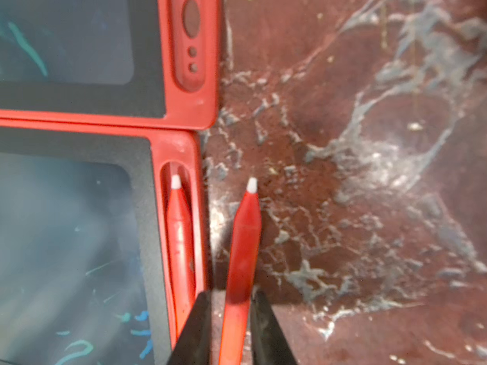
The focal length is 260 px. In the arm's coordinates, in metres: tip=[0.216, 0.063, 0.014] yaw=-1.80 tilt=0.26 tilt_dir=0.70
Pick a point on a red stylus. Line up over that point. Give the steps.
Red stylus: at (243, 246)
Spot straight below the gripper: (231, 303)
Error right in the picture ≈ 0.004 m
Error up in the picture ≈ 0.024 m
Picture right, in the arm's axes = (cos(yaw), sin(yaw)) = (cos(-1.80), sin(-1.80)) = (-0.227, -0.974)
Picture up, in the arm's axes = (-sin(yaw), cos(yaw)) = (0.974, -0.227)
Move = error right × picture right + error up × picture up = 0.004 × (-0.227, -0.974) + 0.024 × (0.974, -0.227) = (0.022, -0.009) m
New position = tip + move = (0.216, 0.063) + (0.022, -0.009) = (0.238, 0.054) m
Distance to move = √(0.022² + (-0.009)²) = 0.024 m
Lined up before moving (within 0.02 m)? 0.024 ≥ 0.02, so no
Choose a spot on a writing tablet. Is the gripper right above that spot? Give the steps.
Writing tablet: at (2, 249)
Spot straight below the gripper: (231, 303)
Error right in the picture ≈ -0.106 m
Error up in the picture ≈ 0.004 m
Picture right, in the arm's axes = (cos(yaw), sin(yaw)) = (cos(-1.80), sin(-1.80)) = (-0.227, -0.974)
Picture up, in the arm's axes = (-sin(yaw), cos(yaw)) = (0.974, -0.227)
Move = error right × picture right + error up × picture up = -0.106 × (-0.227, -0.974) + 0.004 × (0.974, -0.227) = (0.028, 0.102) m
New position = tip + move = (0.216, 0.063) + (0.028, 0.102) = (0.244, 0.165) m
Distance to move = √(0.028² + 0.102²) = 0.106 m
Lined up (within 0.02 m)? 0.106 ≥ 0.02, so no
